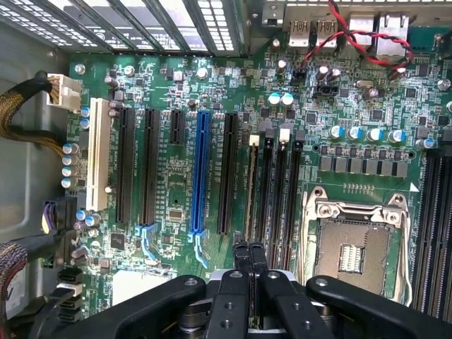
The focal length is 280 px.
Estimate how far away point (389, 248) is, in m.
0.20
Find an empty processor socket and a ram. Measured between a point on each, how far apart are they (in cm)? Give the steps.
Empty processor socket: at (353, 246), depth ≈ 20.2 cm
Ram: at (251, 191), depth ≈ 20.8 cm
Offset across the image ≈ 8.5 cm
Depth offset = 20.8 - 20.2 = 0.6 cm
Straight-line distance = √(offset across the image² + depth offset²) = √(8.5² + 0.6²) = 8.5 cm
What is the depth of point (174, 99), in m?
0.21
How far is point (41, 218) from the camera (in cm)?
21.5
